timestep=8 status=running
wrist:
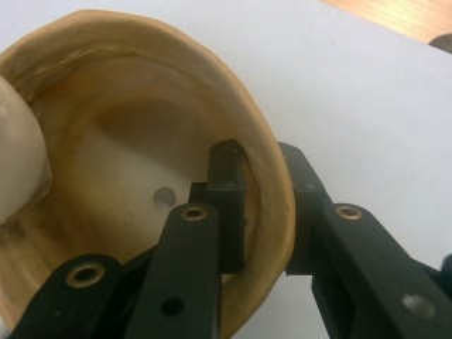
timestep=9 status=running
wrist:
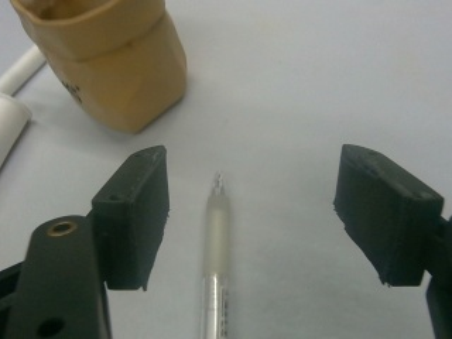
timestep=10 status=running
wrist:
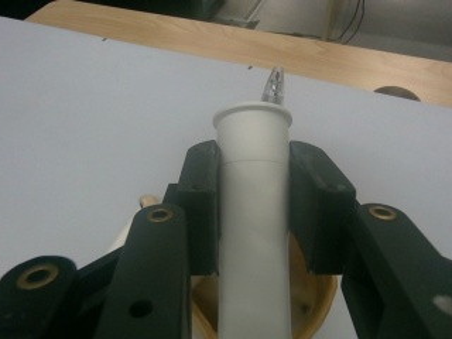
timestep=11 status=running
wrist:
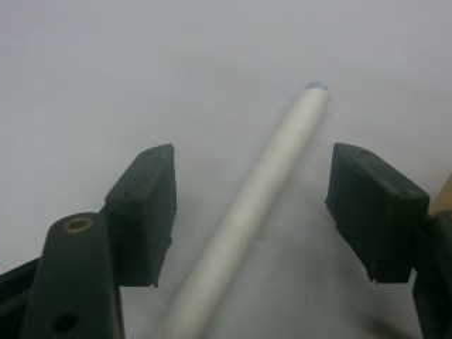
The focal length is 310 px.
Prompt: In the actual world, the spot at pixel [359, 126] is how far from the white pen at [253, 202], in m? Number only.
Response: 0.062

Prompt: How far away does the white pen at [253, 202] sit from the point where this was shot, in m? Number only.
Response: 0.098

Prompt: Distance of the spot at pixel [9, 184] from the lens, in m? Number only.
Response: 0.112

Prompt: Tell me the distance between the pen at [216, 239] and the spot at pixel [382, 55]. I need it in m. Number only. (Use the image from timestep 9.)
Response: 0.164

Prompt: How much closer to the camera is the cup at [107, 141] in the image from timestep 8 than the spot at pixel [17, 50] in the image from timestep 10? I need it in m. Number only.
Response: 0.275

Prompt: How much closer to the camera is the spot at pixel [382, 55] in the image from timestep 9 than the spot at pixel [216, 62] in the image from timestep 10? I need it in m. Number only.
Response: 0.141

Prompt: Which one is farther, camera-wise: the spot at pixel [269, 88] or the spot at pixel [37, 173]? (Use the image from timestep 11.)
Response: spot at pixel [269, 88]

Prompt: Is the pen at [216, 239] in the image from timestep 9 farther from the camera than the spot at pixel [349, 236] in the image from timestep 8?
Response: Yep

